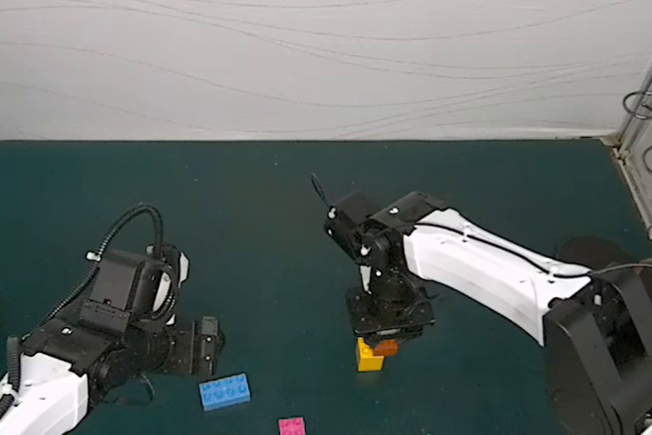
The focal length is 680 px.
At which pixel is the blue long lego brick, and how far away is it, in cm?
(218, 394), 91.6 cm
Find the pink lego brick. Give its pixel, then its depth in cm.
(293, 429), 88.1 cm
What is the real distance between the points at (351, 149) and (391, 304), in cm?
49.6
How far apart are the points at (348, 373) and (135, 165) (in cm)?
53.1
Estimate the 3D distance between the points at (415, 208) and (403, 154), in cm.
53.9
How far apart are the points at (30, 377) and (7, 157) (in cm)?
76.2
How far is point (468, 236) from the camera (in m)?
0.645
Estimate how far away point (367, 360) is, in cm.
93.5
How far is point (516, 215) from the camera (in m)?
1.147
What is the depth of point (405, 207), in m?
0.716
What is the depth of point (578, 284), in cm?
55.4
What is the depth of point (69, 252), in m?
0.635
